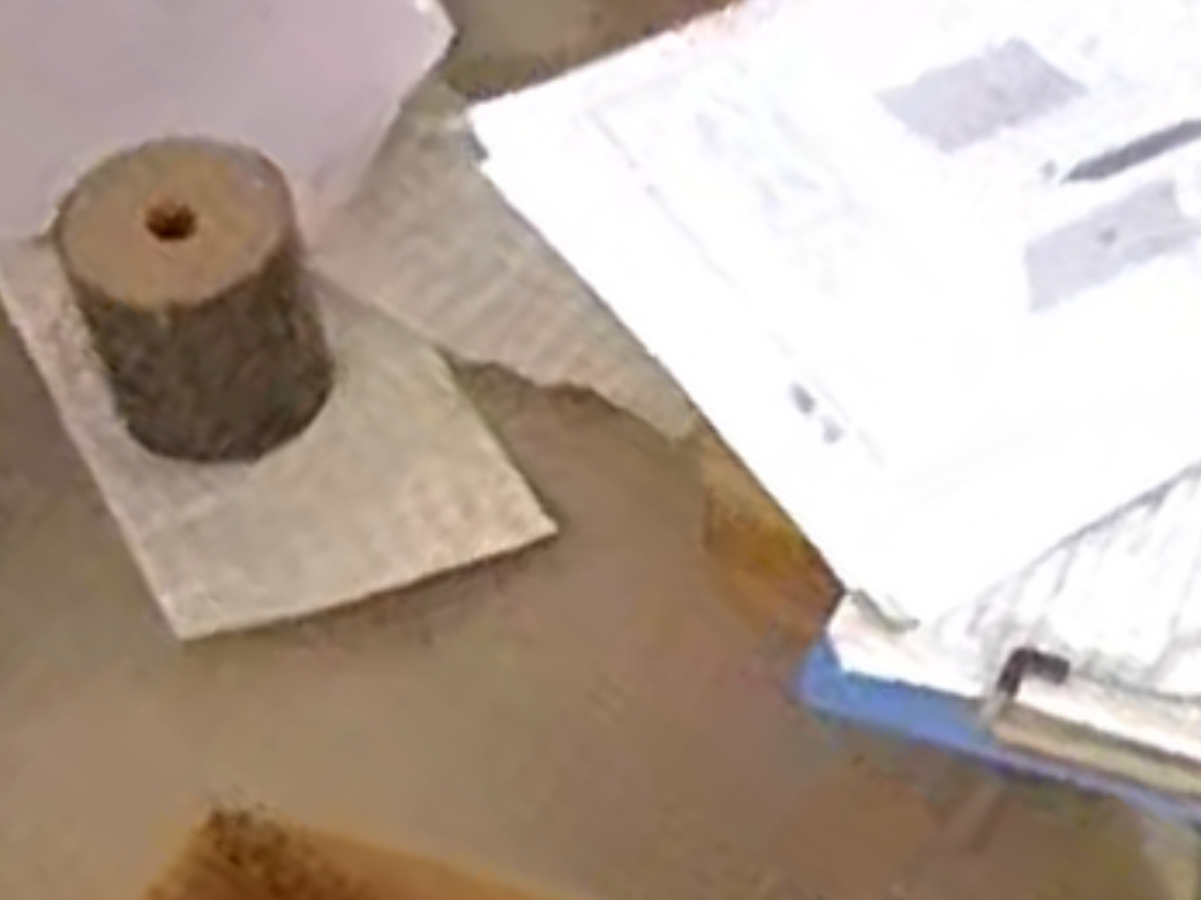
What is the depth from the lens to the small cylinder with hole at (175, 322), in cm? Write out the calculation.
Edges: (143, 145), (262, 458)
Actual size parallel to the image plane ≈ 11.1 cm
Apparent size = √((262 - 143)² + (458 - 145)²) = 335 px
Focal length ≈ 2400 px
Depth = focal length · actual size / apparent size = 2400 · 11.1 / 335 = 79.5 cm
